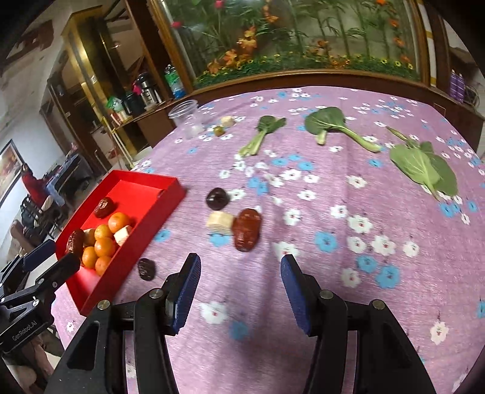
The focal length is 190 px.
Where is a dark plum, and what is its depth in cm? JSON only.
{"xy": [217, 198], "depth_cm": 22.5}
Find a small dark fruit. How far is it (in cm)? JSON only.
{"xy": [146, 269], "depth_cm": 18.5}
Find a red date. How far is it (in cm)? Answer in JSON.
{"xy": [247, 229], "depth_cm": 17.7}
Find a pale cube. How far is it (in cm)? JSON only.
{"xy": [228, 122], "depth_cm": 40.3}
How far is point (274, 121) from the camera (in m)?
0.36
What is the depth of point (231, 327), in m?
0.13
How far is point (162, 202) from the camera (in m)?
0.24
